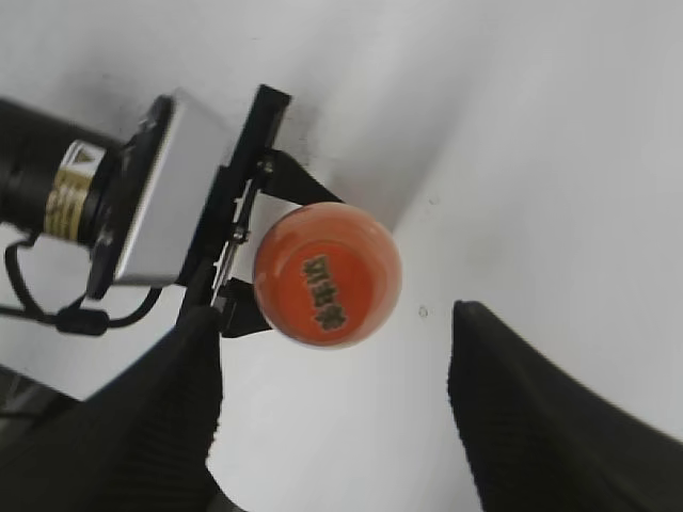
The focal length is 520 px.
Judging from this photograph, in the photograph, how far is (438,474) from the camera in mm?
387

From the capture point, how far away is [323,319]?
0.143 metres

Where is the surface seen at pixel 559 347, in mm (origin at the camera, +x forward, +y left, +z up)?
(390, -159, -82)

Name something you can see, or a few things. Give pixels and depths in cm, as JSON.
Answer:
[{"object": "cap", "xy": [326, 275], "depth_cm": 14.4}]

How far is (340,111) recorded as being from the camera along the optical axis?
0.396 metres

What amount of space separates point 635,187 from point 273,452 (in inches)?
13.14

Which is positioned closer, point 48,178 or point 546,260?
point 48,178

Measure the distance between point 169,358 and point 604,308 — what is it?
37.4cm

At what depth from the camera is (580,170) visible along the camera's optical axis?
39.5cm

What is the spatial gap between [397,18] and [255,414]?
0.316m

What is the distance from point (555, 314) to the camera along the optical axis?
39.1 cm

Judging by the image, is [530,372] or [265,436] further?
[265,436]

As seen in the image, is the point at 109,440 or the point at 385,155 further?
the point at 385,155

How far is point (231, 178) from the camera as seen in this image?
9.96 inches

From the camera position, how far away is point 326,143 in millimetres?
395

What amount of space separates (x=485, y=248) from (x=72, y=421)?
34.9cm

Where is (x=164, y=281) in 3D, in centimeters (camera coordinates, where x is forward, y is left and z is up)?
(19.2, 6.5, -1.6)

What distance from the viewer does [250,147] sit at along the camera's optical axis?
0.861ft
